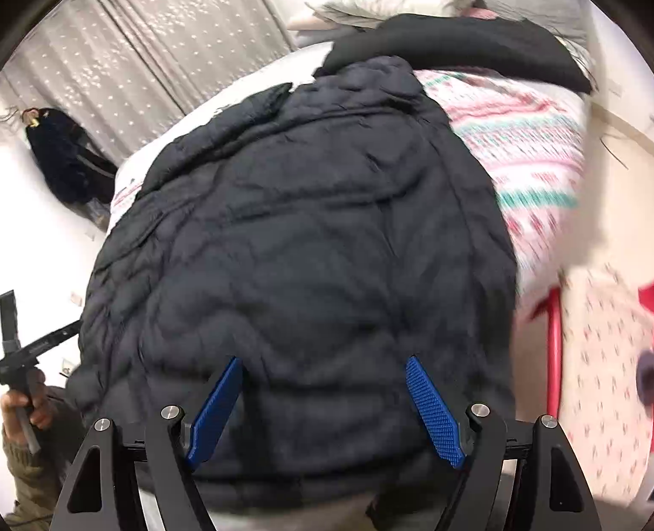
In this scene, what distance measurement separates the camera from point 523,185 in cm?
17.1

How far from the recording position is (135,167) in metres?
0.85

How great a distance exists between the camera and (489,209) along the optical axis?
0.471ft

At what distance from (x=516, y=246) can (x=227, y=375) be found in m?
0.19

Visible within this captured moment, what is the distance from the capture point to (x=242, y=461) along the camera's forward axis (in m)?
0.09

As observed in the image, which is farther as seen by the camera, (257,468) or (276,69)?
(276,69)

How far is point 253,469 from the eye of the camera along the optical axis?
0.298 feet

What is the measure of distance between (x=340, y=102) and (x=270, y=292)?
0.27m

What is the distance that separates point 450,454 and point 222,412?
0.08 metres

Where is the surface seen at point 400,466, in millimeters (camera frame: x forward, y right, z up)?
(87, 33, -88)

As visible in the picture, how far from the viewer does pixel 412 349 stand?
113mm

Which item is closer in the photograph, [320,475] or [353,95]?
[320,475]

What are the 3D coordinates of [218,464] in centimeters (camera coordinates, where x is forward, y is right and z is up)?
(9.2, -5.4, -9.5)

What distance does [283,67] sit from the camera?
95.0 cm

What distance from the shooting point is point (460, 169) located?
0.17 metres

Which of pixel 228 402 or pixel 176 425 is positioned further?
pixel 228 402

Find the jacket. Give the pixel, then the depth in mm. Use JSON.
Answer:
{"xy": [303, 244], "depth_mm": 158}

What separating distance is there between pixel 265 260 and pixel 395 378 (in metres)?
0.10
